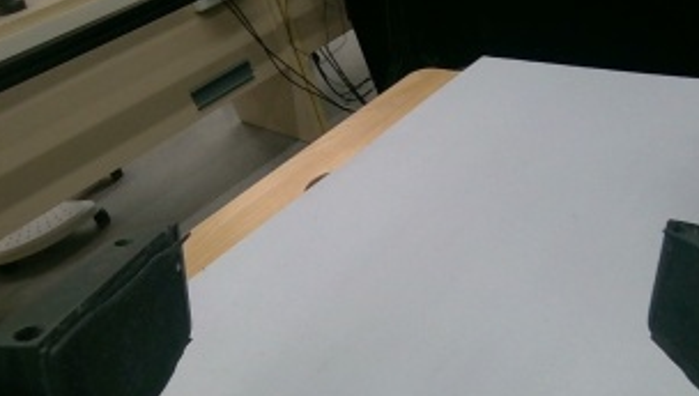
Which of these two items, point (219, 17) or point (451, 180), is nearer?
point (451, 180)

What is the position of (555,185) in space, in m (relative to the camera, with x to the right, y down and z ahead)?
(0.157, -0.010, 0.375)

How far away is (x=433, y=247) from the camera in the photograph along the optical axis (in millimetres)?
359

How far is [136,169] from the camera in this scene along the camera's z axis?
2114 mm

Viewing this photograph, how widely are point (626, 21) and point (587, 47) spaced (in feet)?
0.40

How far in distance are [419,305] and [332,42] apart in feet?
5.09

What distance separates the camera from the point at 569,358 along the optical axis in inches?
10.31

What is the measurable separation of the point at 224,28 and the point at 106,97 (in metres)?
0.38

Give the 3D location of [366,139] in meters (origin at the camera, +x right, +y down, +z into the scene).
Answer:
(0.019, -0.064, 0.553)

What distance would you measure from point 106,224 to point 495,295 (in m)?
1.79

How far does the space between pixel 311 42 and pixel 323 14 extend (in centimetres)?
9.8

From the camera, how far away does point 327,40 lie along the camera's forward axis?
1723mm

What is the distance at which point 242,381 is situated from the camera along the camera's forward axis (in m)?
0.31

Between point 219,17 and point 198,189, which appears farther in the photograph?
point 198,189

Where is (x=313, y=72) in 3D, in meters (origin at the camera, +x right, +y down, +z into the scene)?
(-0.122, -0.434, 1.745)

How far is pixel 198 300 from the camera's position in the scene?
0.38m

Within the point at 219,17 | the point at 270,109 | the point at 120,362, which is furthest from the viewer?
the point at 270,109

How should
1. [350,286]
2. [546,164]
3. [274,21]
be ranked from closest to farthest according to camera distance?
[350,286] → [546,164] → [274,21]

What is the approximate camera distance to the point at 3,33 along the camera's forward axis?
1093 millimetres

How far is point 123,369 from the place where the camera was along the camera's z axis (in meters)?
0.07

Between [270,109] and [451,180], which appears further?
[270,109]

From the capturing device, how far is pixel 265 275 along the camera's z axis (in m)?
0.39

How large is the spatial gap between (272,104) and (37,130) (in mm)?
857
